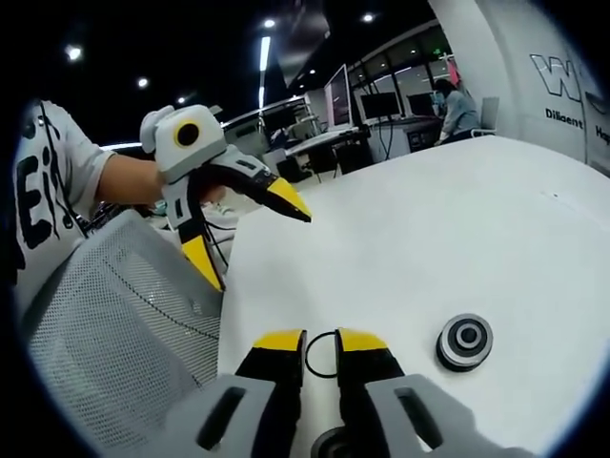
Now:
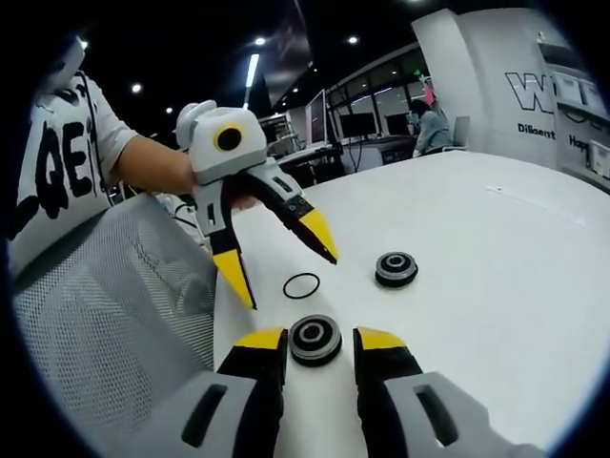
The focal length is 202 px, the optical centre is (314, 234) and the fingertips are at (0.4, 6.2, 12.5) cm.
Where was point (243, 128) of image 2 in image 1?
[199, 122]
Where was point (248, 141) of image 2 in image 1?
[206, 133]
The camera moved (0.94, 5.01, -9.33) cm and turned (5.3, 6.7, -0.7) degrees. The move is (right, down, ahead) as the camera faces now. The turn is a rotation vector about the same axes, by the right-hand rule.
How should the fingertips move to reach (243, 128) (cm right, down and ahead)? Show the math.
Match in image 1: (199, 122)
Lens distortion: noticeable, but triangulation still works here
Without the rotation = (199, 122) rotated by (-5.3, -6.7, 0.7) degrees = (173, 136)
Shift in x = 173 - 243 = -70 px
Pixels from centre = 173 - 314 = -141 px
Depth = (focal length * move right - pixels from centre * move ahead) / shift = (202 * 0.94 - (-141) * (-9.33)) / (-70) = (189.88 - 1315.53) / (-70) = -1125.65 / (-70) = 16.1 cm
Right of the camera ≈ -6.6 cm
Down from the camera ≈ -9.8 cm
Offset = (right, down, depth) - fingertips = (-6.6, -9.8, 16.1) - (0.4, 6.2, 12.5) = (-7.0, -16.0, 3.6) cm
Between the fingers? no
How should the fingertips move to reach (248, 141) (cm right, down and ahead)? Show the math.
Match in image 1: (206, 133)
Lens distortion: noticeable, but triangulation still works here
Without the rotation = (206, 133) rotated by (-5.3, -6.7, 0.7) degrees = (180, 148)
Shift in x = 180 - 248 = -68 px
Pixels from centre = 180 - 314 = -134 px
Depth = (focal length * move right - pixels from centre * move ahead) / shift = (202 * 0.94 - (-134) * (-9.33)) / (-68) = (189.88 - 1250.22) / (-68) = -1060.34 / (-68) = 15.6 cm
Right of the camera ≈ -5.8 cm
Down from the camera ≈ -8.1 cm
Offset = (right, down, depth) - fingertips = (-5.8, -8.1, 15.6) - (0.4, 6.2, 12.5) = (-6.2, -14.3, 3.1) cm
Between the fingers? no
